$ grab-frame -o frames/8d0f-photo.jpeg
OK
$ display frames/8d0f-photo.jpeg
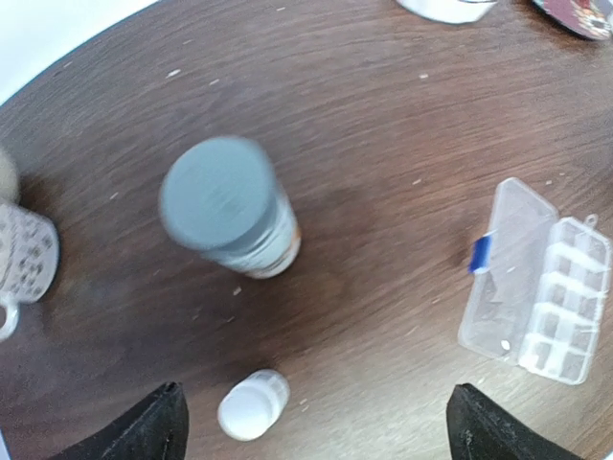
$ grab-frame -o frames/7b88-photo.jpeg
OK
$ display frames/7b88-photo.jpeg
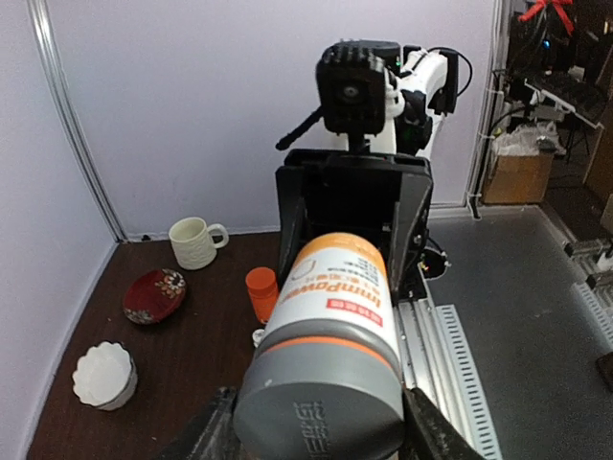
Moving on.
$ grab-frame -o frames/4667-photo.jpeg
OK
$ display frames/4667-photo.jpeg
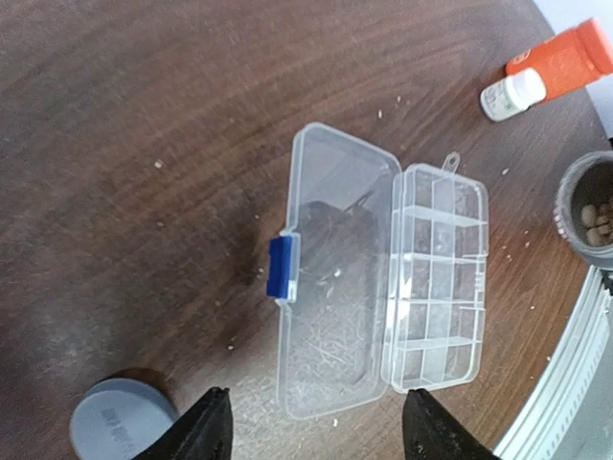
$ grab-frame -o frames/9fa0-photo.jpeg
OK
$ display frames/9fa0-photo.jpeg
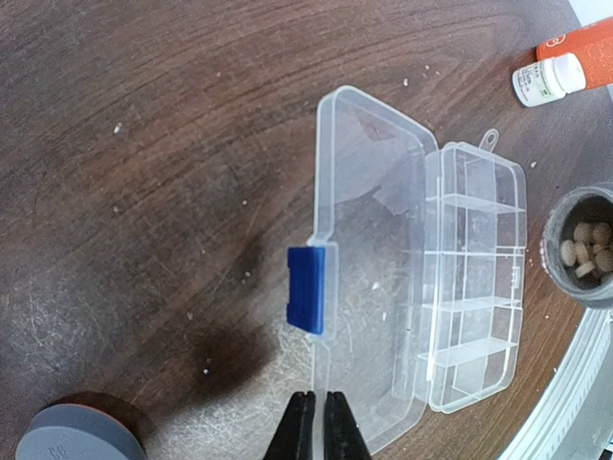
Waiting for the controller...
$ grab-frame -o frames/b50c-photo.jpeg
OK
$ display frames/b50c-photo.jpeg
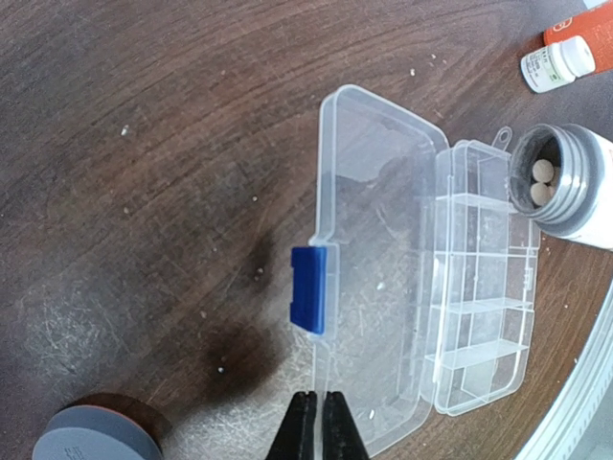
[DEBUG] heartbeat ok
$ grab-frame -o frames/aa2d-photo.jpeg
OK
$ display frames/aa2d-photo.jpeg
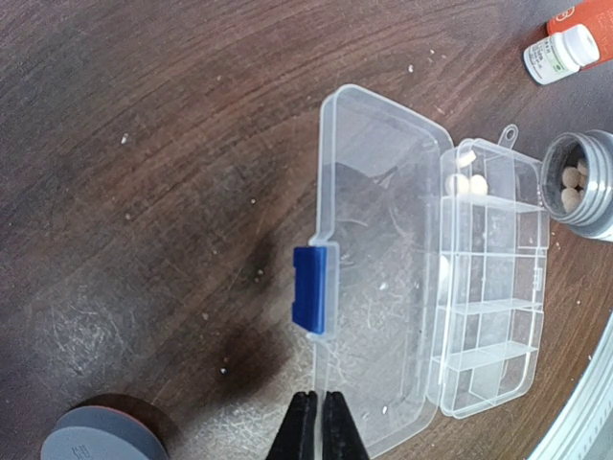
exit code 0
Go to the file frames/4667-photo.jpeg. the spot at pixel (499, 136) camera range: 0.231 m
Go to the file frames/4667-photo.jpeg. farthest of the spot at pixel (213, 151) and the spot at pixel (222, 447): the spot at pixel (213, 151)
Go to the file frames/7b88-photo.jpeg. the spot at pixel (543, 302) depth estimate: 0.556 m
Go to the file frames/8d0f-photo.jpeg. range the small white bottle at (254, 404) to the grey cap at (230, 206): 0.107 m
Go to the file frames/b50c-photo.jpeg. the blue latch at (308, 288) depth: 0.092 m
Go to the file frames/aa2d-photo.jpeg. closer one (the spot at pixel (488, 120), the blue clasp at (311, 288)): the blue clasp at (311, 288)
